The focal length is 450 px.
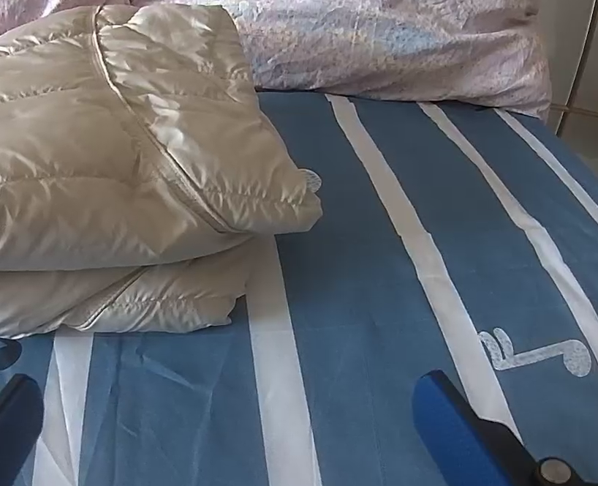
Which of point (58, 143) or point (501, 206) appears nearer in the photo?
point (58, 143)

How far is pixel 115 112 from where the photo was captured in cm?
25.2

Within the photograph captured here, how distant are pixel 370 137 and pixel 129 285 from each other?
32.9 cm

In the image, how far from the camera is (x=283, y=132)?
47.2cm

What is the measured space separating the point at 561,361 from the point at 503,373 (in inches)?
2.27

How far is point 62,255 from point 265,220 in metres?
0.115

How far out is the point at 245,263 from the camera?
29.3 centimetres

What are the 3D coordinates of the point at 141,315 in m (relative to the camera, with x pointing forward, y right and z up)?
(0.254, -0.093, -0.044)

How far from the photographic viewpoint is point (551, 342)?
298 mm

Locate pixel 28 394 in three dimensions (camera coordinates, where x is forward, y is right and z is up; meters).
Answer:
(0.092, -0.066, -0.038)

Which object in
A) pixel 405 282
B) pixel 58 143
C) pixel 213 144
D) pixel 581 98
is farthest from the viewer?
pixel 581 98

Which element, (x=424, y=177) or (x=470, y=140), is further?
(x=470, y=140)

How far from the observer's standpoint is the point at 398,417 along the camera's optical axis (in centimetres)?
24.8

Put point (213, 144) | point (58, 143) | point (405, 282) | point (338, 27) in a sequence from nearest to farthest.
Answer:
point (58, 143) < point (213, 144) < point (405, 282) < point (338, 27)

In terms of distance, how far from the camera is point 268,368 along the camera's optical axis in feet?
0.873

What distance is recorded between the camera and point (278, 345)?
0.280 metres

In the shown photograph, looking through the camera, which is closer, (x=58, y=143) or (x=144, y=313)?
(x=58, y=143)

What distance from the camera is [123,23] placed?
1.100ft

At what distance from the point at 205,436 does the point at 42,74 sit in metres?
0.267

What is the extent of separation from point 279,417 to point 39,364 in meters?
0.156

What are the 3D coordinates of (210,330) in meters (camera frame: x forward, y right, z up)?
(0.282, -0.056, -0.056)

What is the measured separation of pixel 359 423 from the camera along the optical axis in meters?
0.244

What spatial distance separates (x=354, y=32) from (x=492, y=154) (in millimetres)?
217
